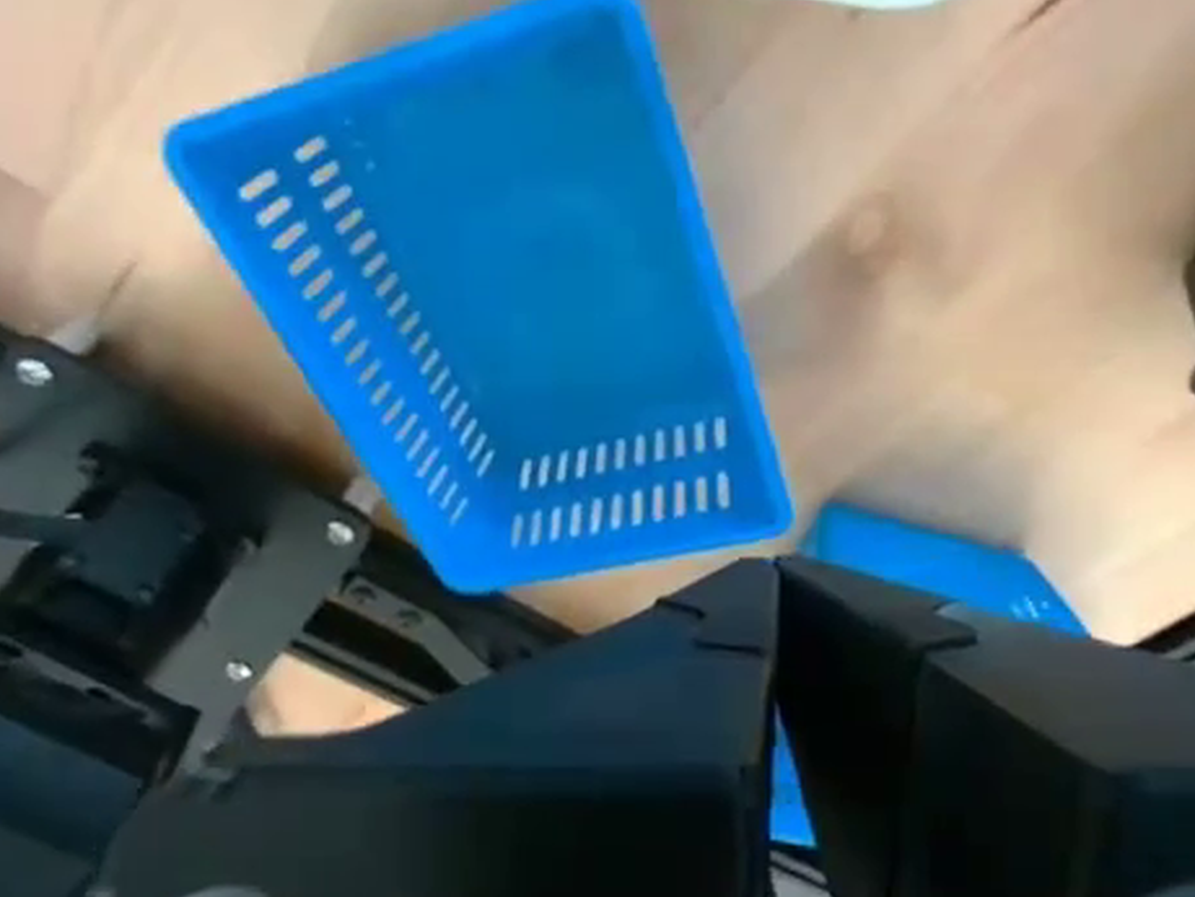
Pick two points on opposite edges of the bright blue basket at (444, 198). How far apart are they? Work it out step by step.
Real span ≈ 14.9 cm
Opposite edges: (393, 51), (559, 575)
Span in pixels = √((559 - 393)² + (575 - 51)²) = 550 px
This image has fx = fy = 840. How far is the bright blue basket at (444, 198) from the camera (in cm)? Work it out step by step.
Depth = focal length × real span / span in pixels = 840 × 14.9 / 550 = 22.8 cm
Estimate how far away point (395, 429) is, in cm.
24.4
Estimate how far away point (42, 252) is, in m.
0.26
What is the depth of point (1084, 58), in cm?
21.3
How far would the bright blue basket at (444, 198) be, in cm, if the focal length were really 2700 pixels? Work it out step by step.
Depth = focal length × real span / span in pixels = 2700 × 14.9 / 550 = 73.1 cm
